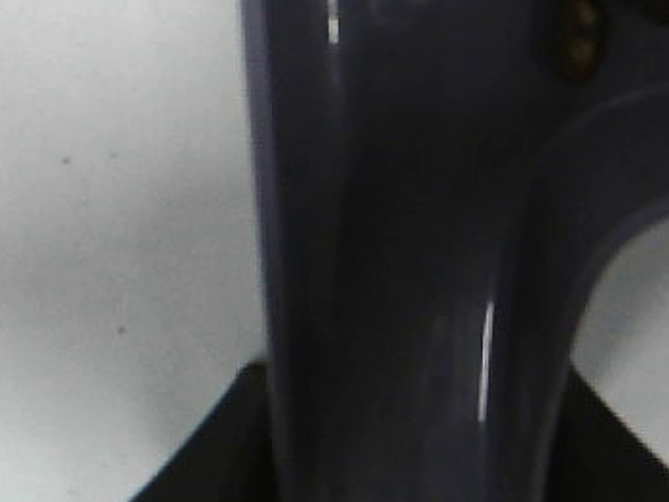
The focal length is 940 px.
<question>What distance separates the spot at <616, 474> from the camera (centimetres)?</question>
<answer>around 8.9 centimetres</answer>
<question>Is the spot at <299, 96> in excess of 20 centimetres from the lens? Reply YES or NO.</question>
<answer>NO</answer>
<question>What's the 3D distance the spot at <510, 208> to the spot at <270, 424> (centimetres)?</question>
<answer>around 4.7 centimetres</answer>
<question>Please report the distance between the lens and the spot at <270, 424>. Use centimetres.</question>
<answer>around 10.2 centimetres</answer>
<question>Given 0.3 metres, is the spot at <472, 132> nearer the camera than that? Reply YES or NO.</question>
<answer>YES</answer>
